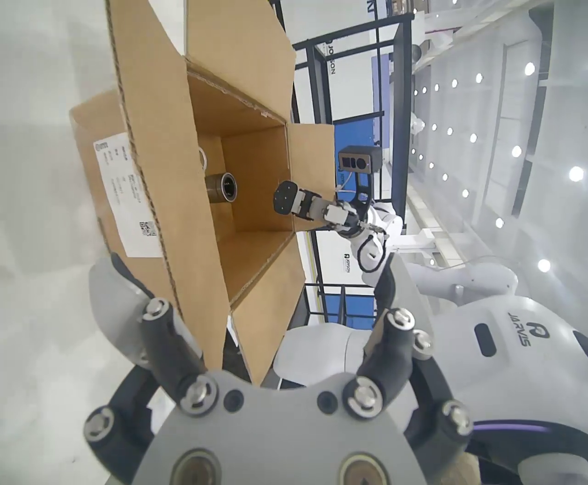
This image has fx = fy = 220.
[request] Answer this for the image: pixel (394, 43) closer to the camera than pixel (93, 284)? (yes/no)
[reply] no
[request] Tell me how far into the scene pixel (52, 324) sits, measured from the camera. Measure in centimetres. Digits only.
[reply] 19.8
[request] is pixel (330, 245) more distant from the lens than pixel (449, 326)
(yes/no)
[reply] yes
[request] What distance separates pixel (260, 107) from the camera? Measure in centimetres. Digits only.
[reply] 28.9
[request] What's the distance from my viewpoint to pixel (292, 21)? Measure in centimetres. Digits only.
[reply] 230.8
[request] Can you estimate how far pixel (292, 21) is from pixel (330, 245)? Measure in centimetres. Digits only.
[reply] 291.6
